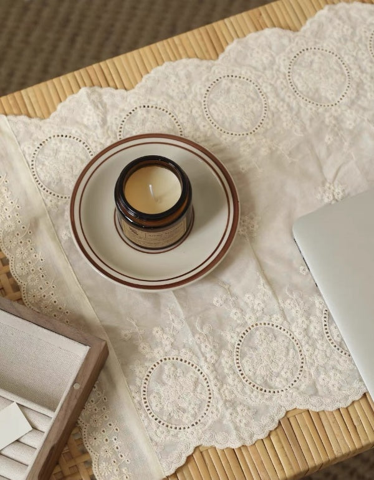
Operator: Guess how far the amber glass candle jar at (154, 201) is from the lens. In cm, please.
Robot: 76.7cm
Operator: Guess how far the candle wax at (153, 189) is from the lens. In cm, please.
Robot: 76.7cm
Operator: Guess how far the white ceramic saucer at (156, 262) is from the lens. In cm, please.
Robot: 79.8cm
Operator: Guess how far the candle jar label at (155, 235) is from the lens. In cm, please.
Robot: 76.1cm
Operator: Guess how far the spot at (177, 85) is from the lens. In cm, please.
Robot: 86.5cm
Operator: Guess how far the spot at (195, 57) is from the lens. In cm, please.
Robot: 87.4cm
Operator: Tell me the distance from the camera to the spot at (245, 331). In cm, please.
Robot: 80.2cm
